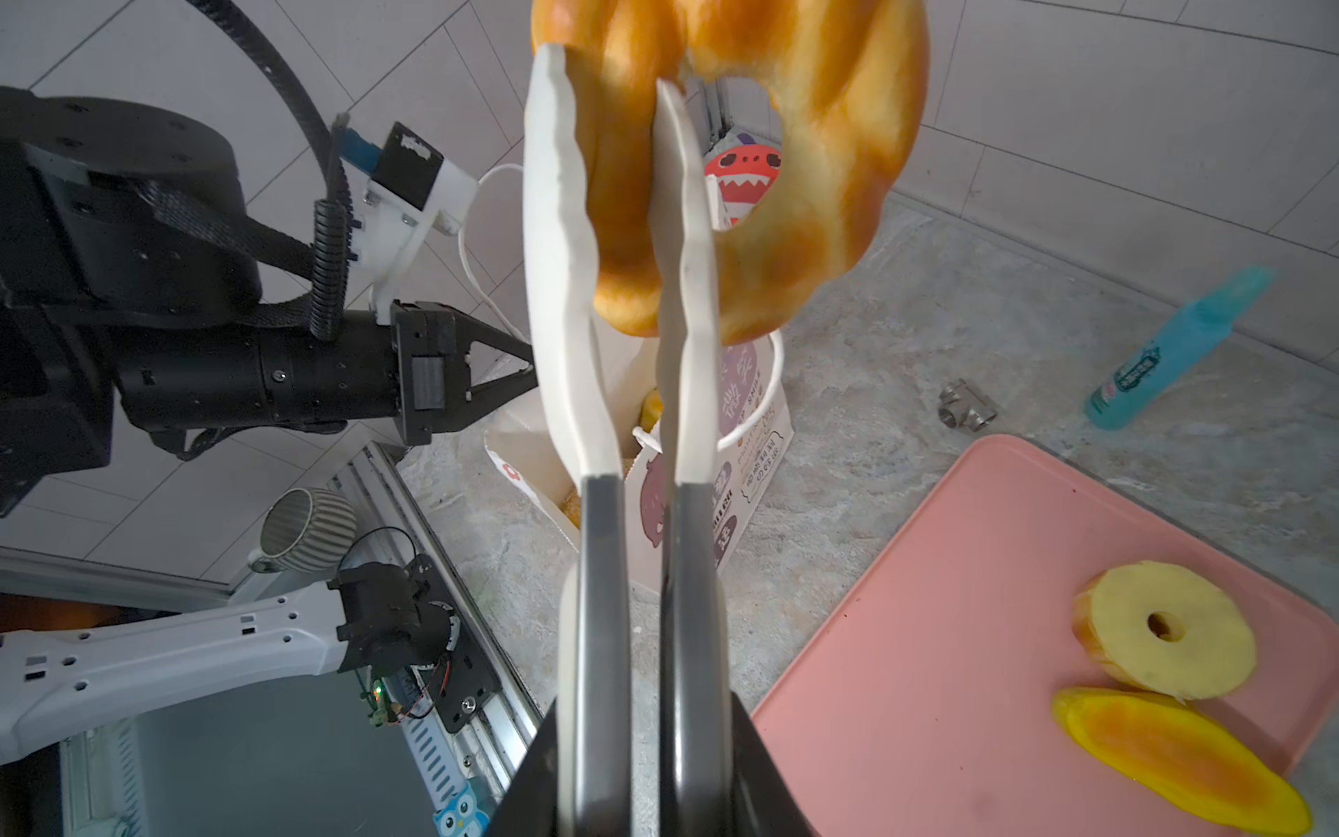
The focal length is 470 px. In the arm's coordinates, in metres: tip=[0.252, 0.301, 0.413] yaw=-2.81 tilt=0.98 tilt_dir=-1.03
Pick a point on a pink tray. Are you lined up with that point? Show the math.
Pink tray: pixel (913, 736)
Where the gripper would land if it went straight down: (639, 722)
Error right in the image ~ 0.116 m
Error up in the image ~ -0.016 m
Image right, in the arm's axes = (cos(yaw), sin(yaw)) = (cos(-2.81), sin(-2.81)) = (-0.946, -0.326)
Image up, in the arm's axes = (-sin(yaw), cos(yaw)) = (0.326, -0.946)
Move = error right * image right + error up * image up = 0.116 * (-0.946, -0.326) + (-0.016) * (0.326, -0.946) = (-0.115, -0.023) m
Target = tip + move = (0.252, 0.301) + (-0.115, -0.023) = (0.137, 0.278) m
Length of the move = sqrt((-0.115)**2 + (-0.023)**2) = 0.117 m
Lined up (within 0.02 m)? 0.117 >= 0.02, so no
